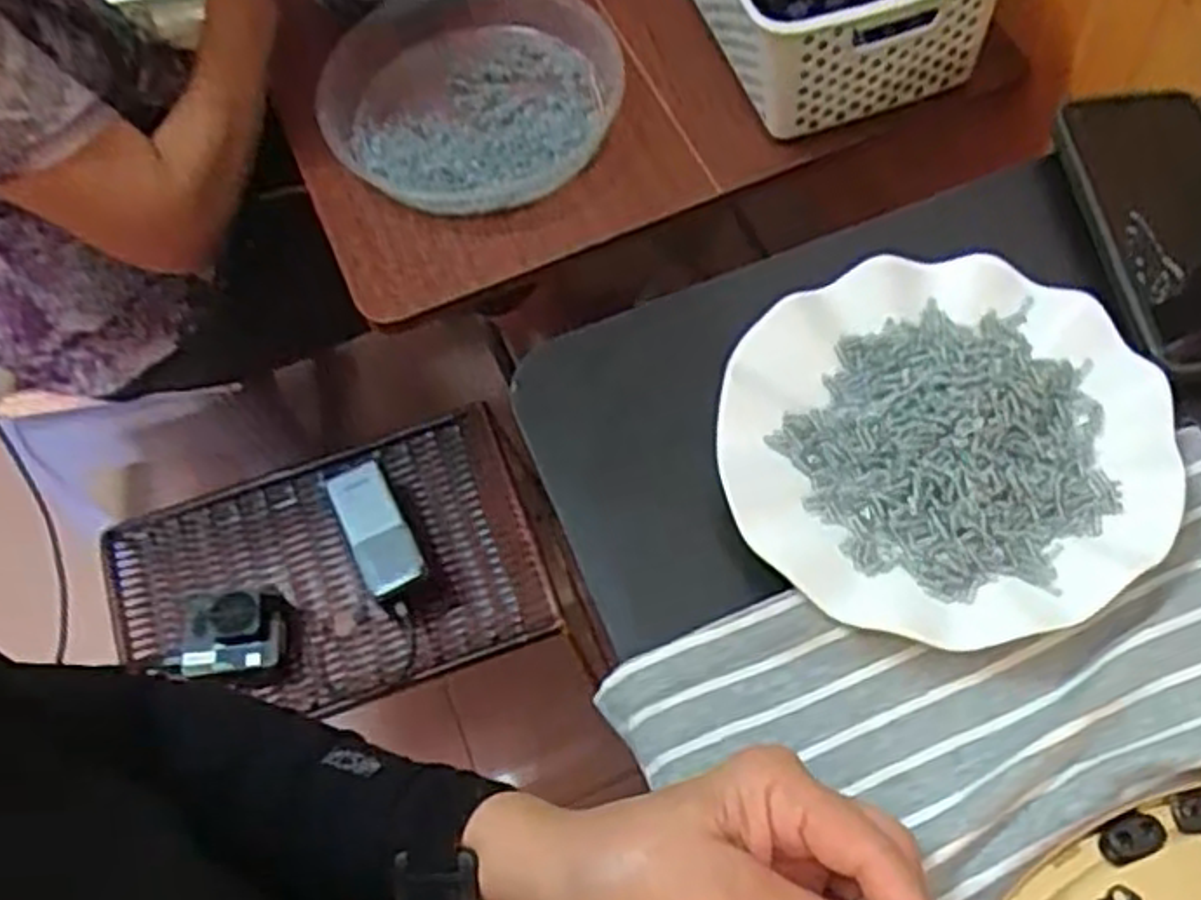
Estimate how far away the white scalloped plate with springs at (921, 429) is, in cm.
43.1
